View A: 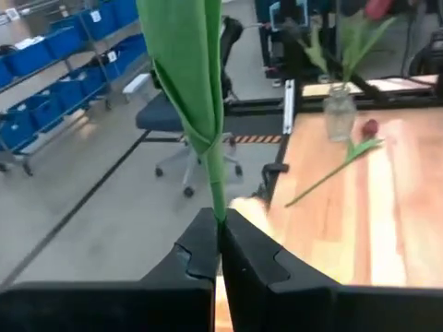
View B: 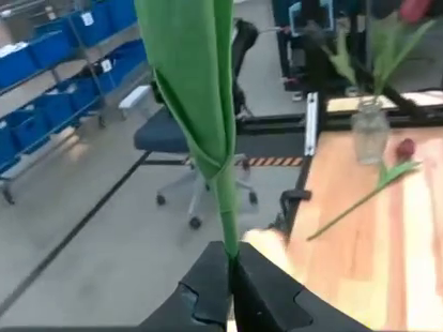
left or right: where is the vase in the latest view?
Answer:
right
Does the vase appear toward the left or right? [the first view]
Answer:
right
